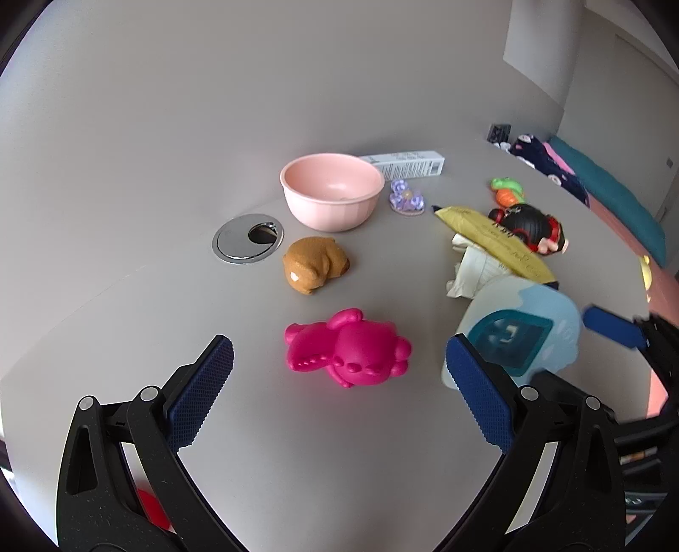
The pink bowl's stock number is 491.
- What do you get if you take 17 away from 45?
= Taking 17 away from 45 leaves 28.
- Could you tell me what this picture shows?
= An open black gripper with blue pads hovers over a bright pink animal-shaped toy, with a brown figurine, a pink bowl and other small items around it.
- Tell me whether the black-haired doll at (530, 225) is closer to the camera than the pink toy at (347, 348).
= no
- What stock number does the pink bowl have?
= The pink bowl's stock number is 491.
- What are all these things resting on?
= They are on a smooth grey tabletop.
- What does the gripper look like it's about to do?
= It seems to be lining up its open jaws to pick up a small item.
